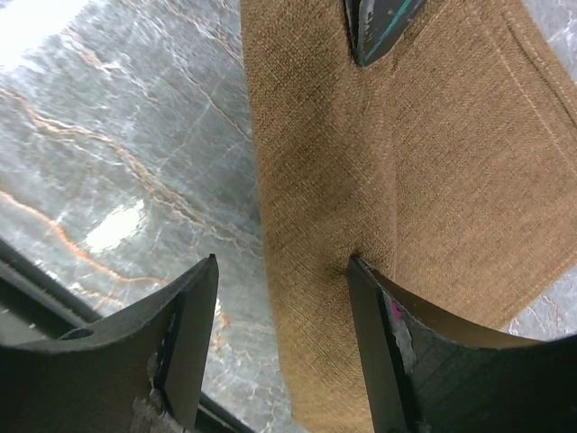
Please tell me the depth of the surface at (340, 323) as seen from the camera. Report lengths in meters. The surface at (340, 323) appears at a camera distance of 0.153 meters.
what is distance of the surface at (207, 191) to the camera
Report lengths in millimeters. The surface at (207, 191) lies at roughly 148 millimeters from the camera.
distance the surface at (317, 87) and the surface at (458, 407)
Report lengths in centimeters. The real-world distance between the surface at (317, 87) and the surface at (458, 407) is approximately 10.1 centimeters.
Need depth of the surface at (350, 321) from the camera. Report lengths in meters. Along the camera's viewing axis, the surface at (350, 321) is 0.153 meters out.
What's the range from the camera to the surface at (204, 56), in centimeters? The camera is separated from the surface at (204, 56) by 12.7 centimeters.
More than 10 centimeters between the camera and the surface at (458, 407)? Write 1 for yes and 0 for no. 0
